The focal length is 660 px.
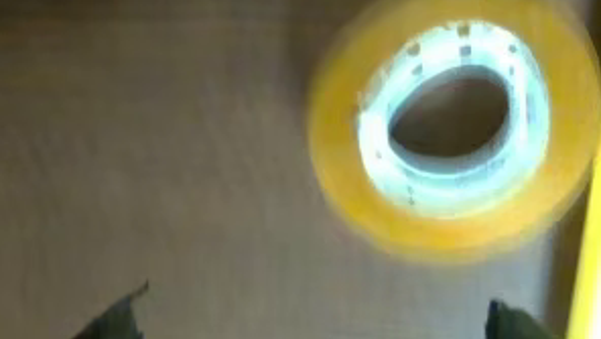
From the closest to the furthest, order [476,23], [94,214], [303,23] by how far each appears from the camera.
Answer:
1. [476,23]
2. [303,23]
3. [94,214]

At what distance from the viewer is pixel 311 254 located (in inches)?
6.24

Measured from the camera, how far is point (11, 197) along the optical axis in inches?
6.54

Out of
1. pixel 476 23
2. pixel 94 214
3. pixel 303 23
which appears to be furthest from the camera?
pixel 94 214

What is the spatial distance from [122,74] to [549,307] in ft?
0.368

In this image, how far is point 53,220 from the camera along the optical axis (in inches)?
6.54

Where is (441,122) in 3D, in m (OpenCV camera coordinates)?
(0.031, -0.011, 0.145)

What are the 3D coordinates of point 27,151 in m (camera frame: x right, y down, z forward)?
(-0.066, -0.005, 0.162)

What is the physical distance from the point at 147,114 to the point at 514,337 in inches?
3.96

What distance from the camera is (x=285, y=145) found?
0.152 meters

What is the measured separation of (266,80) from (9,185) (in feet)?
0.231

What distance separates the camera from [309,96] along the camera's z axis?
0.148 meters

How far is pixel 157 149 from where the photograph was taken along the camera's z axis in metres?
0.157

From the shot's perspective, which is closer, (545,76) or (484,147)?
(545,76)

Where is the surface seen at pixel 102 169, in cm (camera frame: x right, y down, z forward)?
(-4.7, 0.0, 16.0)

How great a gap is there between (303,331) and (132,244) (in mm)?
47

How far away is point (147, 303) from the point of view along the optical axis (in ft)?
0.553

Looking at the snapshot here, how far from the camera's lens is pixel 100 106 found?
6.15 inches

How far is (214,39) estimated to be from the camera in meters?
0.148

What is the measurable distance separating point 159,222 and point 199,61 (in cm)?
4.1

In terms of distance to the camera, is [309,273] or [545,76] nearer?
[545,76]
